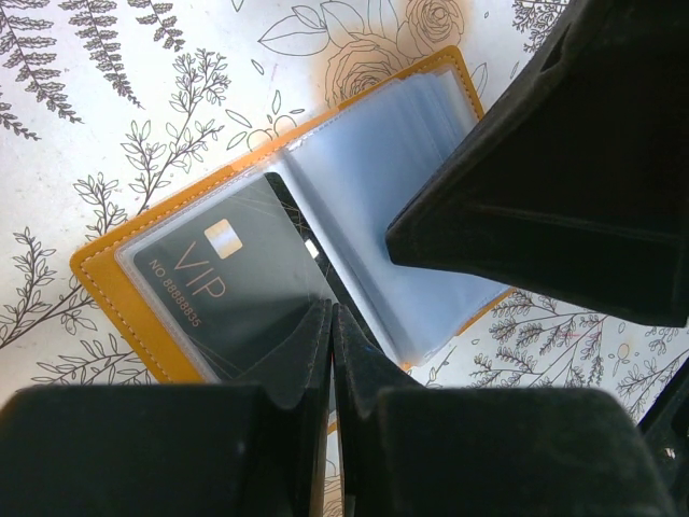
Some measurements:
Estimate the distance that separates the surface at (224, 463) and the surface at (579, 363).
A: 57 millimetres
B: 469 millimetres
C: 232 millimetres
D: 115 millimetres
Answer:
C: 232 millimetres
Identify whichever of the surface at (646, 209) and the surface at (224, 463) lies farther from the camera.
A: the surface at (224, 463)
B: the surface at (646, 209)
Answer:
B: the surface at (646, 209)
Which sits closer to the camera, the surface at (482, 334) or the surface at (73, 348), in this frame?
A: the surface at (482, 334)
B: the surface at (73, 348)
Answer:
B: the surface at (73, 348)
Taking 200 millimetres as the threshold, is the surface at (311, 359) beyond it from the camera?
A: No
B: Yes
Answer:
A: No
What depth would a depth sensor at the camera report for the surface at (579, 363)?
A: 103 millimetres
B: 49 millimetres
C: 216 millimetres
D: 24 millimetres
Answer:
C: 216 millimetres
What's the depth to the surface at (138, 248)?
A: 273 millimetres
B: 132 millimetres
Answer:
B: 132 millimetres
